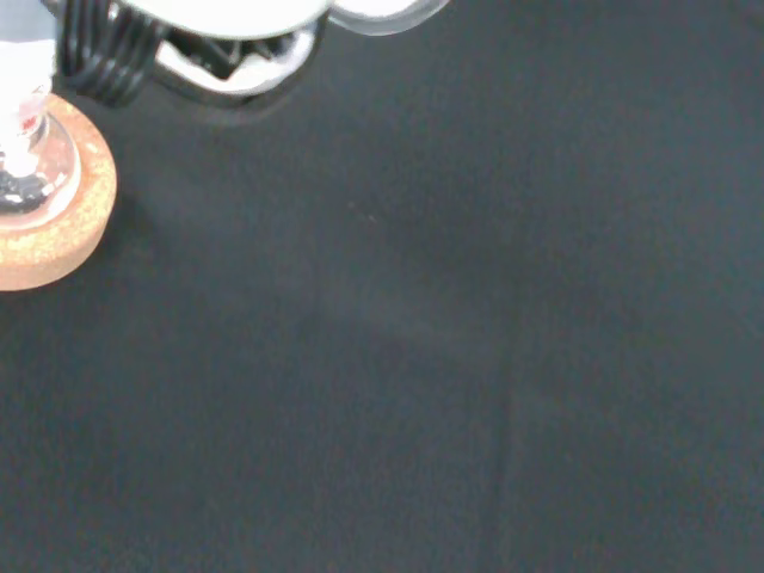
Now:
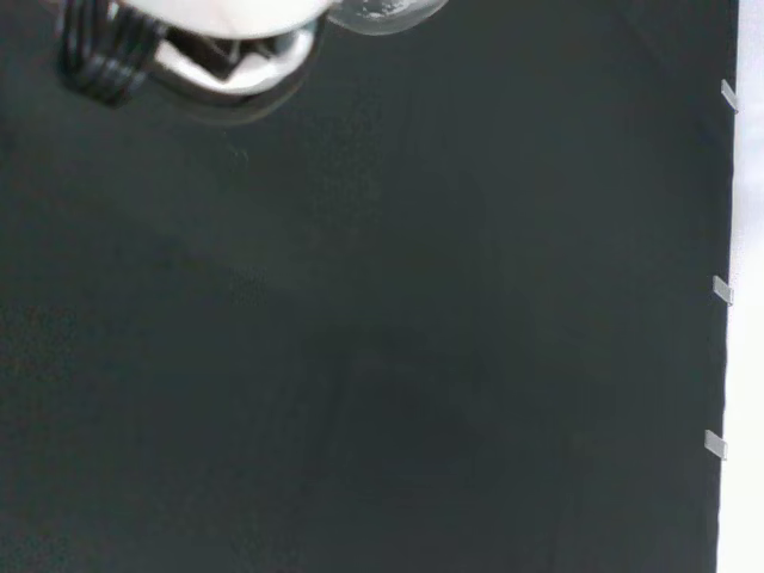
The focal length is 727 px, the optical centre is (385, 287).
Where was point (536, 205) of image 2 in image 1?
[694, 220]
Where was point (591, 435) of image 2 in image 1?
out of view
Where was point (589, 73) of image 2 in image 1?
[727, 75]
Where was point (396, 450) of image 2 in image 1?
[581, 498]
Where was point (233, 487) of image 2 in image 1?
[408, 548]
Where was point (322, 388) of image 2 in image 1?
[486, 438]
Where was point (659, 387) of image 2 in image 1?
out of view
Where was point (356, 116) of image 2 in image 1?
[477, 164]
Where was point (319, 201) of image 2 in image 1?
[452, 251]
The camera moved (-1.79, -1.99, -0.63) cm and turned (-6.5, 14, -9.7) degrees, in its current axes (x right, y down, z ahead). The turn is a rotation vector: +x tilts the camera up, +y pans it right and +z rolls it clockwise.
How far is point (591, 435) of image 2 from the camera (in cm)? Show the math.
Same point in image 1: out of view, so can't triangulate
Depth ≈ 57.6 cm
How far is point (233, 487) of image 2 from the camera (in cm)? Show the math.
Same point in image 1: (408, 548)
Lens distortion: small
With the camera's turn undone = (408, 548) rotated by (6.5, -14, 9.7) degrees = (193, 449)
Disparity in x = 193 - 233 = -40 px
Pixels from centre = 193 - 385 = -192 px
Depth = (focal length · move right - pixels from centre · move ahead) / disparity = (727 · (-1.79) - (-192) · (-0.63)) / (-40) = (-1301.33 - 120.96) / (-40) = -1422.29 / (-40) = 35.6 cm
